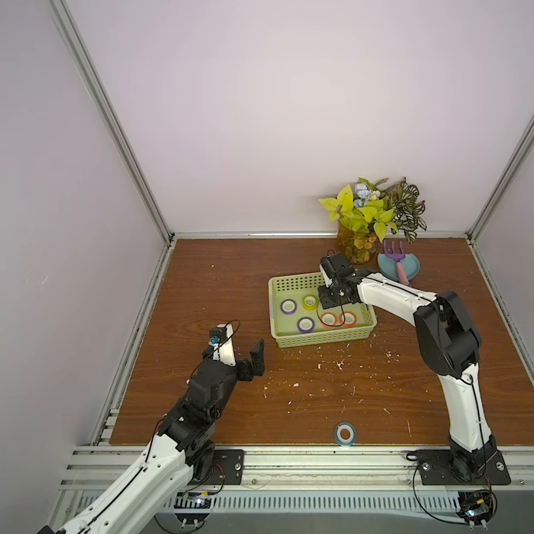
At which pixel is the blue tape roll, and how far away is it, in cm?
(345, 432), 79.8 cm
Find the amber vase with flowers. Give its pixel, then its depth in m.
(363, 212), 0.931 m
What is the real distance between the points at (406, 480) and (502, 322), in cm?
56.1
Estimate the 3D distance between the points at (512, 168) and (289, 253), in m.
0.77
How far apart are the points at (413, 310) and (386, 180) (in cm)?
57.2
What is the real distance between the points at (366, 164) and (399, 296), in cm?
52.3
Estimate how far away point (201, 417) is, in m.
0.62
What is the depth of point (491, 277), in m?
1.17
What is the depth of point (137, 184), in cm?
104.9
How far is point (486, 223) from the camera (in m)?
1.18
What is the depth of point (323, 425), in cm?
80.9
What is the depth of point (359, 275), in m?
0.75
